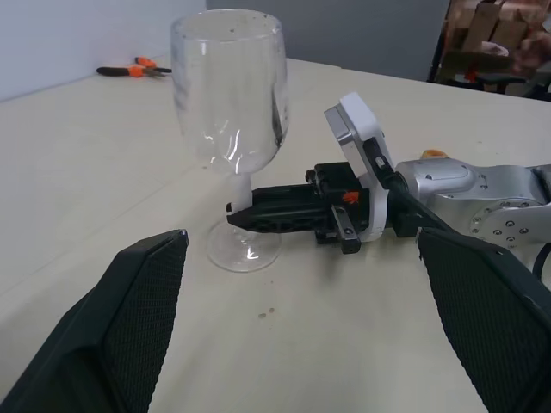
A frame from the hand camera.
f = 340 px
which nearer point (365, 128) vs point (479, 333)	point (479, 333)
d(point (238, 47), point (248, 50))	0.5 cm
point (386, 315) minus point (238, 47) depth	5.9 cm
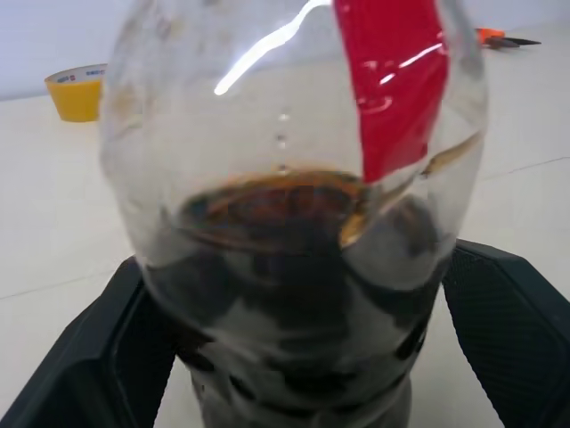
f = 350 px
which nearer point (501, 410) vs point (64, 106)	point (501, 410)
d(point (106, 295), point (128, 337))	1.1 cm
point (17, 292) minus point (128, 337) depth	10.6 cm
